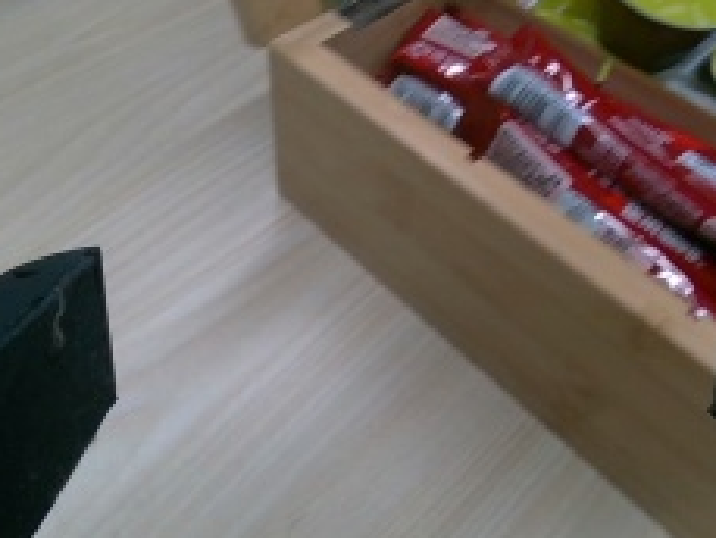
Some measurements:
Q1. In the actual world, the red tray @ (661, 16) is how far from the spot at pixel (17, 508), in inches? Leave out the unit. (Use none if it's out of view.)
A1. none

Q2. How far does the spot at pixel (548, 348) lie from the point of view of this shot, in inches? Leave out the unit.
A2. 7.9

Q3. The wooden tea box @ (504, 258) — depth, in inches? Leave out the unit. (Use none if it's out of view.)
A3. 7.5

